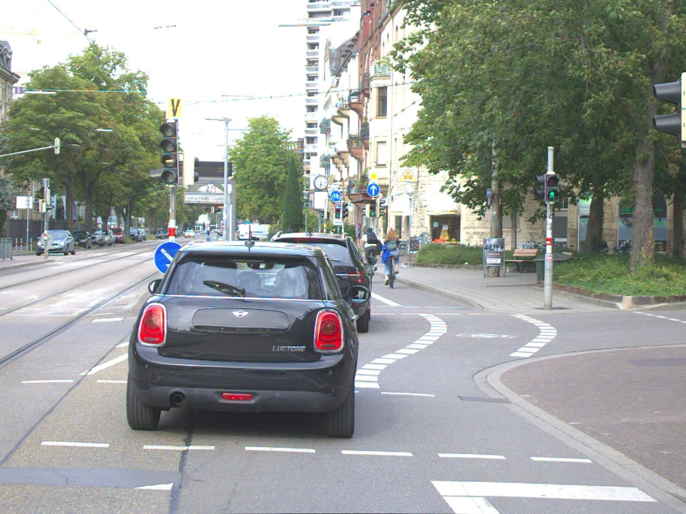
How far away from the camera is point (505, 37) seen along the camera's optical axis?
34343mm

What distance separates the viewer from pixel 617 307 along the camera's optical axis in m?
30.4

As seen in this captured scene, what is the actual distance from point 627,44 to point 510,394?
62.5 feet

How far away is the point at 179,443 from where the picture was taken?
10484mm

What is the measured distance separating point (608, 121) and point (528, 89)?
2.00 m

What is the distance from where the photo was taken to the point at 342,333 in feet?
33.9

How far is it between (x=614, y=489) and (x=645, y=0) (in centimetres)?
2349

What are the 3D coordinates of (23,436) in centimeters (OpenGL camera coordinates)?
(-230, -128, -1053)

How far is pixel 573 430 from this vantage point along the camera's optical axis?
12.2m

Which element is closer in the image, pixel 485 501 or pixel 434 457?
pixel 485 501

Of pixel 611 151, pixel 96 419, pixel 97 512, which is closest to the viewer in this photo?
pixel 97 512

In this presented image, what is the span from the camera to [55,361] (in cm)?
1632

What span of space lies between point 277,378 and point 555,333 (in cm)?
1314

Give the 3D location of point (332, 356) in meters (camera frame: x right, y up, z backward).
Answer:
(-0.07, -0.69, -10.21)

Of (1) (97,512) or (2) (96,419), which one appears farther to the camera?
(2) (96,419)

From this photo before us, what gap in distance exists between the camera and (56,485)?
8.67 meters

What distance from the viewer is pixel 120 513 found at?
311 inches

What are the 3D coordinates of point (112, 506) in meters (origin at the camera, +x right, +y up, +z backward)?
(-1.28, -1.37, -8.14)

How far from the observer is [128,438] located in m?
10.5

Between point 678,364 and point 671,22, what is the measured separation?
2111 centimetres

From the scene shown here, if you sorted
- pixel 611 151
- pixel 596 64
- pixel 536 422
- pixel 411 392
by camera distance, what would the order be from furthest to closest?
pixel 611 151, pixel 596 64, pixel 411 392, pixel 536 422

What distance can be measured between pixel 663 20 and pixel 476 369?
16631mm

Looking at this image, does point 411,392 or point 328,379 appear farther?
point 411,392
